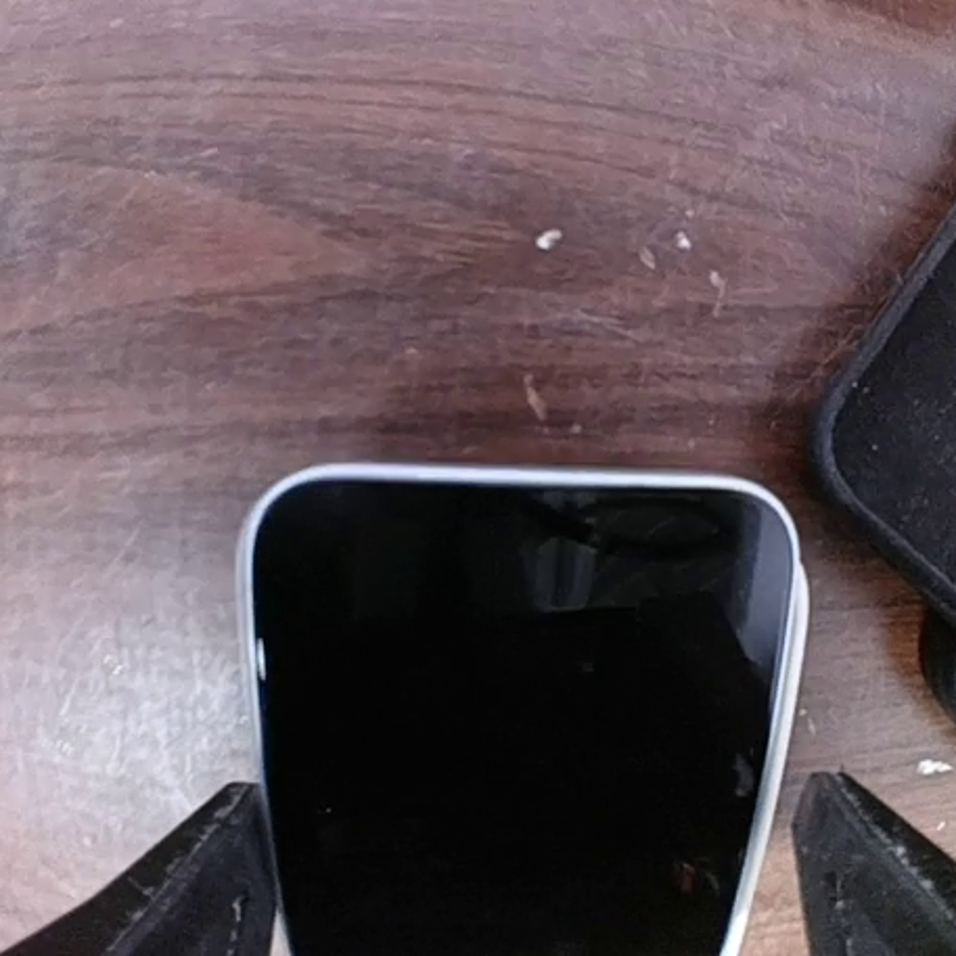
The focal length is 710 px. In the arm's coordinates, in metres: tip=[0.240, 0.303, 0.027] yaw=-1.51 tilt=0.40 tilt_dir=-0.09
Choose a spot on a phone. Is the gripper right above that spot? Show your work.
Phone: at (526, 672)
Where the gripper would land: (540, 828)
Gap right in the image ≈ -0.001 m
Gap up in the image ≈ 0.025 m
Image right, in the arm's axes = (cos(yaw), sin(yaw)) = (cos(-1.51), sin(-1.51)) = (0.061, -0.998)
Image up, in the arm's axes = (-sin(yaw), cos(yaw)) = (0.998, 0.061)
Move = gap right · image right + gap up · image up = -0.001 · (0.061, -0.998) + 0.025 · (0.998, 0.061) = (0.025, 0.003) m
New position = tip + move = (0.240, 0.303) + (0.025, 0.003) = (0.265, 0.306) m
Length of the move = √(0.025² + 0.003²) = 0.025 m
Lined up (within 0.02 m)? 0.025 ≥ 0.02, so no
